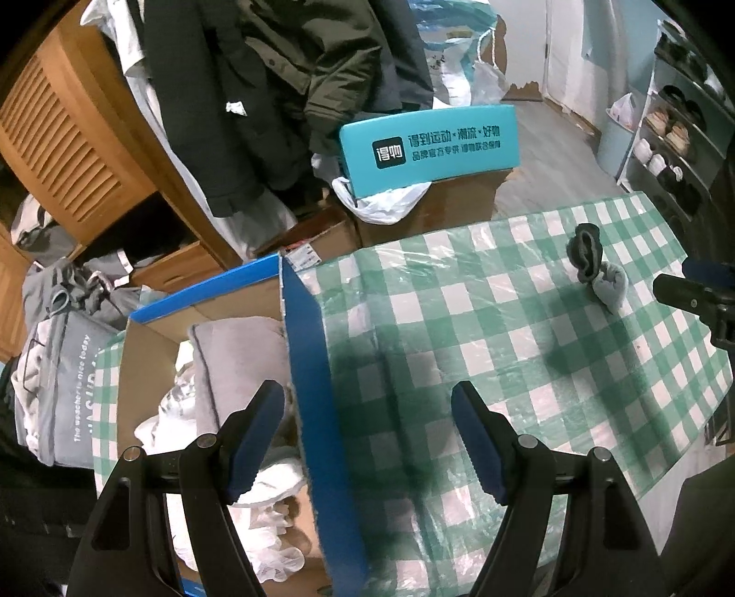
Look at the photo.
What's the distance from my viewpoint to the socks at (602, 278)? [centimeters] 26.2 cm
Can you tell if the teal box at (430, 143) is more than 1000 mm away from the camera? no
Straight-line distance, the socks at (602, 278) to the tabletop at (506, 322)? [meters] 0.156 m
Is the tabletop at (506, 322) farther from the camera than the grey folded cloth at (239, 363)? yes
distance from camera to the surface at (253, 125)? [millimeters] 397 mm
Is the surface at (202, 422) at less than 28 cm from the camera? yes
